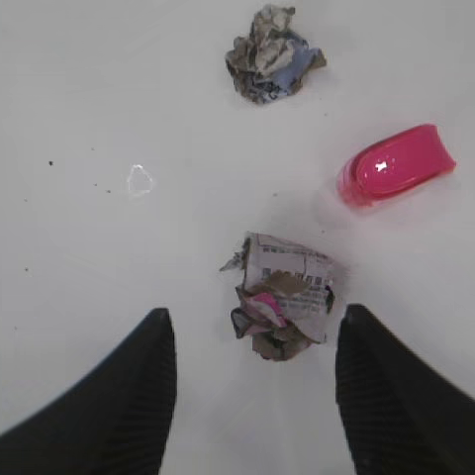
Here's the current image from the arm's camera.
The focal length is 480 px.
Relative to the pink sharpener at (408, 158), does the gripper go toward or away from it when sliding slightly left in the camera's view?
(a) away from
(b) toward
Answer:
(a) away from
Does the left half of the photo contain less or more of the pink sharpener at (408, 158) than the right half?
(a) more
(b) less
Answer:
(b) less
